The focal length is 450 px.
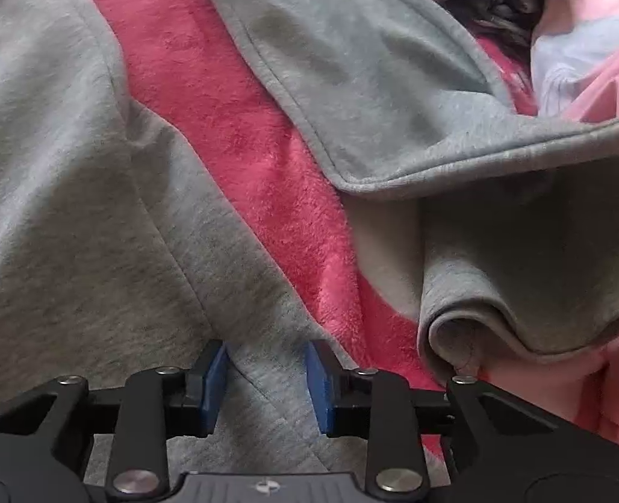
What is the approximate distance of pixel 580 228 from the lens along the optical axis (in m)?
0.187

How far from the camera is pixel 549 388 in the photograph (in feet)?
0.678

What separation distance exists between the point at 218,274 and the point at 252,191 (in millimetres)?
51

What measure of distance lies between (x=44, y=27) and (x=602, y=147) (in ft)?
0.922

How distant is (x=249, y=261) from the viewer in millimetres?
171

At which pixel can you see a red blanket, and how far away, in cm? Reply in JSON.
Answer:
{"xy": [211, 71], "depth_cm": 23.2}

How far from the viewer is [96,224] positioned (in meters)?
0.157

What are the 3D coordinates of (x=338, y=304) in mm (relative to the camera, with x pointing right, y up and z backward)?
(12, -22, -187)

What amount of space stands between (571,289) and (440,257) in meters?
0.066

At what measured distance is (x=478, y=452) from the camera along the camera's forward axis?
6.4 cm

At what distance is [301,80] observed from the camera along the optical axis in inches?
9.45

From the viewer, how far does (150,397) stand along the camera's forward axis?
0.081 meters

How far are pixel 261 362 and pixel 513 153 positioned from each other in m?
0.122

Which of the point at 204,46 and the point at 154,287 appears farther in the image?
the point at 204,46

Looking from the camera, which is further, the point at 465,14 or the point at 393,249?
the point at 465,14

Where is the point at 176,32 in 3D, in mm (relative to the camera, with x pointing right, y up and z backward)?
(-77, 131, -239)

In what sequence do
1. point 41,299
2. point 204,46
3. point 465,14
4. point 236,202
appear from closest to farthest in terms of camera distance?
point 41,299 → point 236,202 → point 204,46 → point 465,14

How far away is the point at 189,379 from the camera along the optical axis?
0.095 meters
